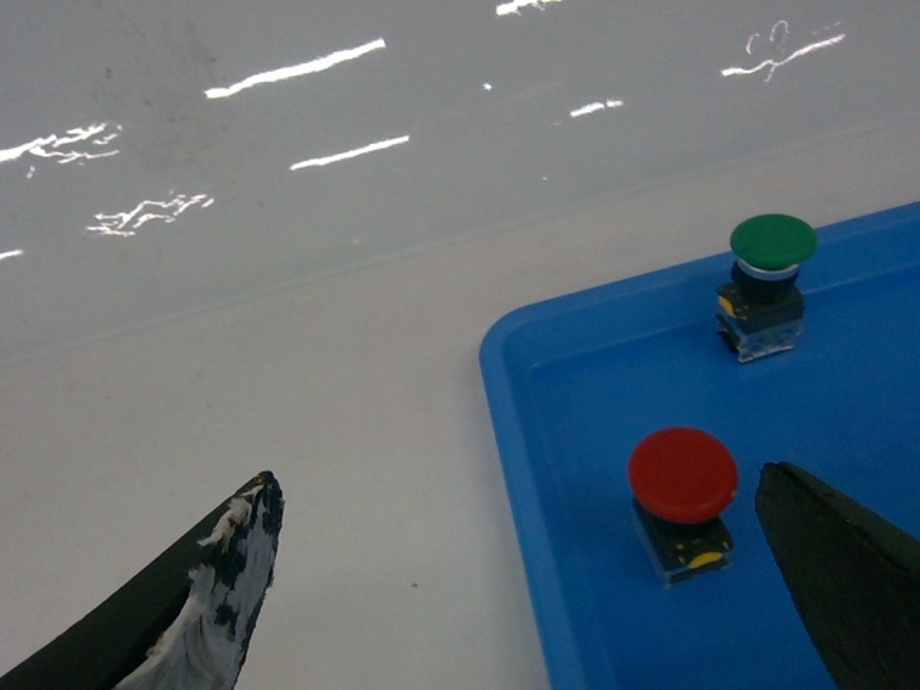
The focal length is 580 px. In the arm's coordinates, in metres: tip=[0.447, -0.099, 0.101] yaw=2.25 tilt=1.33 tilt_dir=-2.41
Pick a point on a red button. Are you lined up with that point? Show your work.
Red button: pixel (682, 470)
Going straight down, the gripper lands: below the image
Offset right in the image: about 0.047 m
Offset up in the image: about 0.064 m
Image right, in the arm's axes = (cos(yaw), sin(yaw)) = (cos(2.25), sin(2.25)) = (-0.628, 0.778)
Image up, in the arm's axes = (-sin(yaw), cos(yaw)) = (-0.778, -0.628)
Move = offset right * image right + offset up * image up = 0.047 * (-0.628, 0.778) + 0.064 * (-0.778, -0.628) = (-0.079, -0.004) m
Goal = tip + move = (0.447, -0.099) + (-0.079, -0.004) = (0.368, -0.103) m
Distance to move = sqrt((-0.079)^2 + (-0.004)^2) = 0.079 m
Lined up (within 0.02 m)? 0.079 >= 0.02, so no
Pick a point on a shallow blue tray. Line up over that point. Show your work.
Shallow blue tray: pixel (590, 370)
Going straight down, the gripper lands: below the image
Offset right in the image: about 0.026 m
Offset up in the image: about 0.185 m
Image right, in the arm's axes = (cos(yaw), sin(yaw)) = (cos(2.25), sin(2.25)) = (-0.628, 0.778)
Image up, in the arm's axes = (-sin(yaw), cos(yaw)) = (-0.778, -0.628)
Move = offset right * image right + offset up * image up = 0.026 * (-0.628, 0.778) + 0.185 * (-0.778, -0.628) = (-0.160, -0.096) m
Goal = tip + move = (0.447, -0.099) + (-0.160, -0.096) = (0.287, -0.195) m
Distance to move = sqrt((-0.160)^2 + (-0.096)^2) = 0.187 m
Lined up before the move (within 0.02 m)? 0.187 >= 0.02, so no
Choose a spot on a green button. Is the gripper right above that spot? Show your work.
Green button: pixel (774, 240)
Going straight down, the gripper lands: below the image
Offset right in the image: about 0.119 m
Offset up in the image: about 0.180 m
Image right, in the arm's axes = (cos(yaw), sin(yaw)) = (cos(2.25), sin(2.25)) = (-0.628, 0.778)
Image up, in the arm's axes = (-sin(yaw), cos(yaw)) = (-0.778, -0.628)
Move = offset right * image right + offset up * image up = 0.119 * (-0.628, 0.778) + 0.180 * (-0.778, -0.628) = (-0.215, -0.020) m
Goal = tip + move = (0.447, -0.099) + (-0.215, -0.020) = (0.232, -0.119) m
Distance to move = sqrt((-0.215)^2 + (-0.020)^2) = 0.216 m
Lined up (within 0.02 m)? 0.216 >= 0.02, so no
